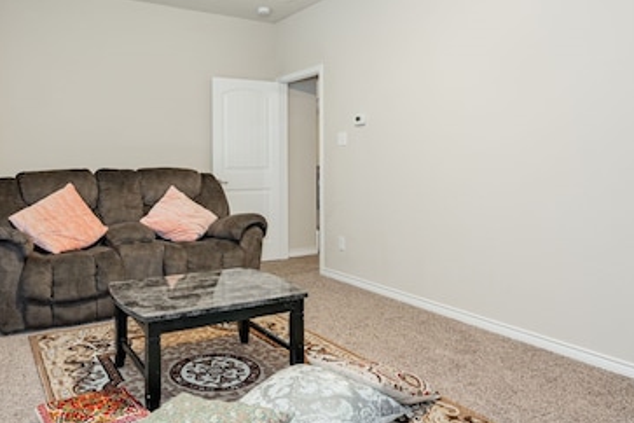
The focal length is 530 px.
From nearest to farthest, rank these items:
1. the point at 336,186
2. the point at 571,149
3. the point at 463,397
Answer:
the point at 463,397
the point at 571,149
the point at 336,186

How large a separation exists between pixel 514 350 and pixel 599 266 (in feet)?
2.23

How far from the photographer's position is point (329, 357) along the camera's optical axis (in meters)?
2.95

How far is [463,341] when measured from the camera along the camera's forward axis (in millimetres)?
3394

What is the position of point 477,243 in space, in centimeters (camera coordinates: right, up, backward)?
(106, -20, -367)

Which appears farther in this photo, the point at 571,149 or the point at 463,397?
the point at 571,149

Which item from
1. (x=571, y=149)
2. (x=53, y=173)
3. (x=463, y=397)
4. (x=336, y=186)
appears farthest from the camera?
(x=336, y=186)

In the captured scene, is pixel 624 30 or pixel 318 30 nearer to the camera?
pixel 624 30

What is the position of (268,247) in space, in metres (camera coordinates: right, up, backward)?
(-0.54, -0.37, -5.69)

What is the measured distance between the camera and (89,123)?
4.72 m

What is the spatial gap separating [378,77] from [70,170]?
267 cm

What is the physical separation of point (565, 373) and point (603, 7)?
1.92 metres

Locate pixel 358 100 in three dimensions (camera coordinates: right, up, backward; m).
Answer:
(0.36, 0.99, -4.64)

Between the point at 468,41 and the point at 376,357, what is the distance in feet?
7.04

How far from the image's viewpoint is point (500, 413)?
96.3 inches

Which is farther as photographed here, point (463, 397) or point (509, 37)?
point (509, 37)

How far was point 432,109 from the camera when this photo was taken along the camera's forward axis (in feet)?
12.9

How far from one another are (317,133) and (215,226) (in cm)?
236

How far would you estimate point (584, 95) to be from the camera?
299 centimetres

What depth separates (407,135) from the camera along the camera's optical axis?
4.16 metres

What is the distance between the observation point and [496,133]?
11.4 ft

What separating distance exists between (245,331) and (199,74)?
3062mm

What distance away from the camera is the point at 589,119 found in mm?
2979
